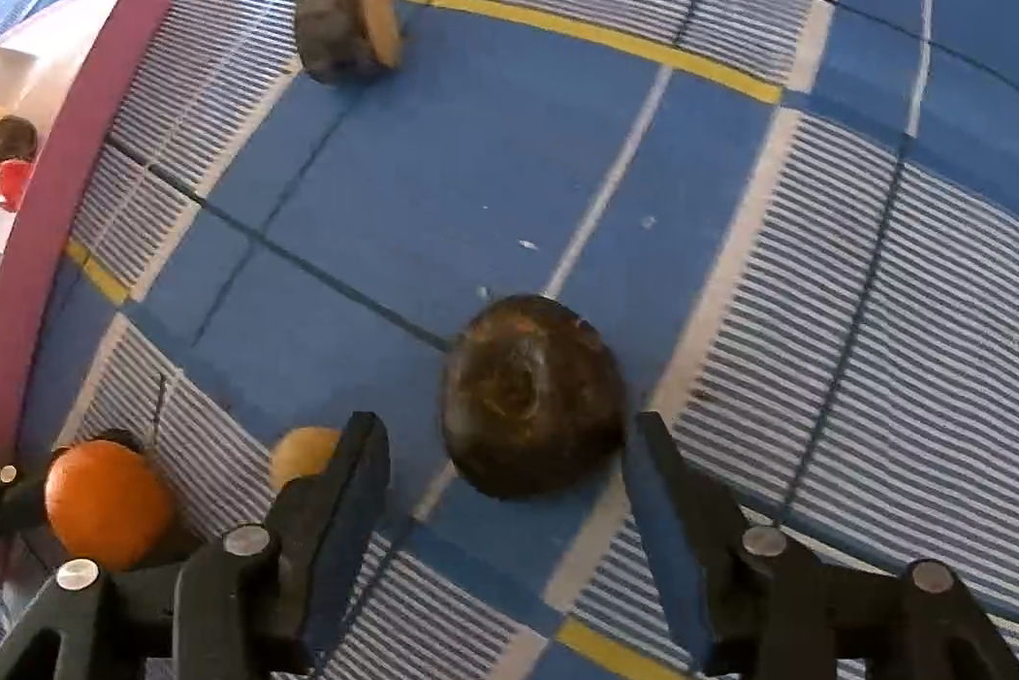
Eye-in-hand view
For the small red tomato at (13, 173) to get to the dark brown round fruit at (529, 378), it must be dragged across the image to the right.
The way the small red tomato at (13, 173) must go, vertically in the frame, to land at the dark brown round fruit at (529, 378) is down.
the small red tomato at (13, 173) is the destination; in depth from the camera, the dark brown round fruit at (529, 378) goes farther
